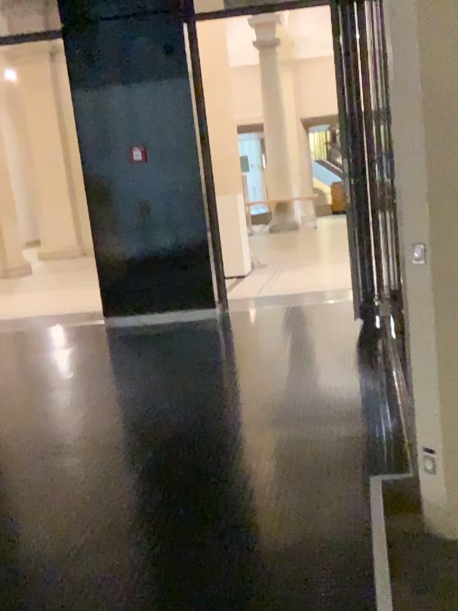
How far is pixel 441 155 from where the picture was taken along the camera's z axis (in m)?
3.58

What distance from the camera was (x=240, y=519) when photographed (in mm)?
3863

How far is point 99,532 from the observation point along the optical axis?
391 cm

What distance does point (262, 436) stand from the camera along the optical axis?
4779 millimetres

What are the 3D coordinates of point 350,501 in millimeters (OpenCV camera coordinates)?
(511, 832, 3883)

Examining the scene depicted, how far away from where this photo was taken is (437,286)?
3.68 m

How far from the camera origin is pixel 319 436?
15.4 ft

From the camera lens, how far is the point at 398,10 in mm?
3560

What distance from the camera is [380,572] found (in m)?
2.98

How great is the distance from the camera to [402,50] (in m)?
3.59
